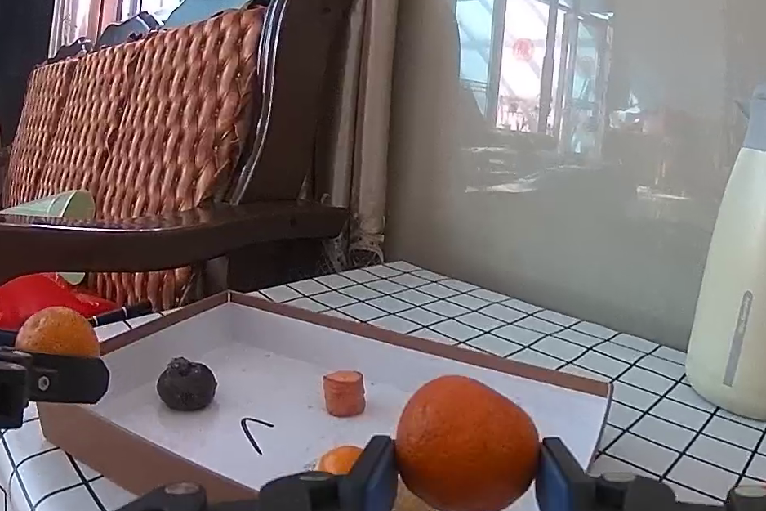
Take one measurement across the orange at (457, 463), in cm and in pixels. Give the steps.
Physical span: about 3.1 cm
Edge pixels: (433, 507), (496, 392)
Span in the image = sqrt((496 - 433)^2 + (507 - 392)^2) = 131 px
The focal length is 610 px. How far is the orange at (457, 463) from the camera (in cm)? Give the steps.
Depth = focal length * physical span / span in the image = 610 * 3.1 / 131 = 14.4 cm
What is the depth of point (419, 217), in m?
0.844
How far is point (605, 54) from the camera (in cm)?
63.0
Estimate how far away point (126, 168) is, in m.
0.925
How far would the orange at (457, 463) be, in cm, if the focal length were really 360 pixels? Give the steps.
Depth = focal length * physical span / span in the image = 360 * 3.1 / 131 = 8.5 cm
